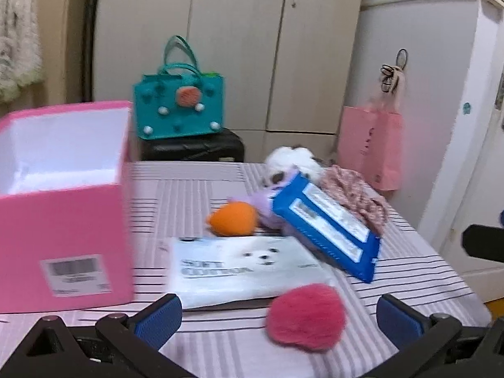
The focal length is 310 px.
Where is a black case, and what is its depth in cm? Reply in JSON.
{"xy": [195, 146], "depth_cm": 96.9}
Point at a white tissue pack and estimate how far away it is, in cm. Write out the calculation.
Pixel: (248, 270)
Opposite edges: (167, 275), (318, 262)
Size in the image = sqrt((318 - 167)**2 + (275 - 262)**2) = 152 px
Real size ~ 13.1 cm
Distance = focal length * real size / size in the image = 310 * 13.1 / 152 = 26.7 cm
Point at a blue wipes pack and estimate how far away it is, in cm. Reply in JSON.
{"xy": [328, 229], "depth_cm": 31.7}
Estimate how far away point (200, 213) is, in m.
0.368
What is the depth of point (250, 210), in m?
0.323
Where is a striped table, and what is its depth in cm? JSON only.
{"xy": [232, 350], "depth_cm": 21.3}
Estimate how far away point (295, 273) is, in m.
0.253
